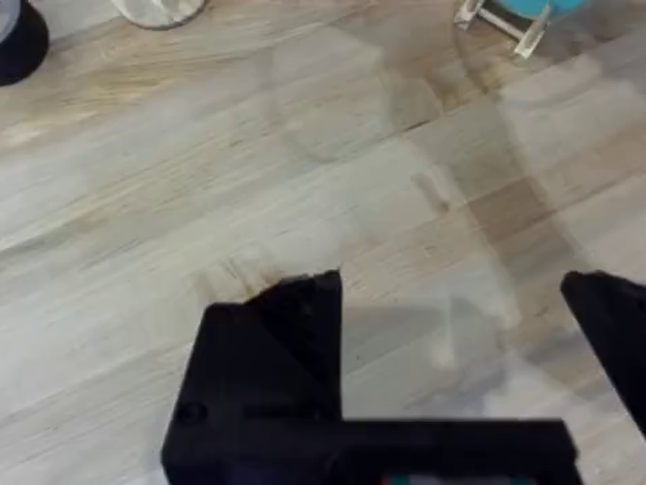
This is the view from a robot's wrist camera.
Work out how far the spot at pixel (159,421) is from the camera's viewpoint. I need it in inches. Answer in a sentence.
The picture puts the spot at pixel (159,421) at a depth of 16.4 inches.
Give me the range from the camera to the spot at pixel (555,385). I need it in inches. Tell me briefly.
The depth of the spot at pixel (555,385) is 16.6 inches.
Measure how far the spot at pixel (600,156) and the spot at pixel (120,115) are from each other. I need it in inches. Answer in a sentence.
Between the spot at pixel (600,156) and the spot at pixel (120,115), the distance is 18.4 inches.
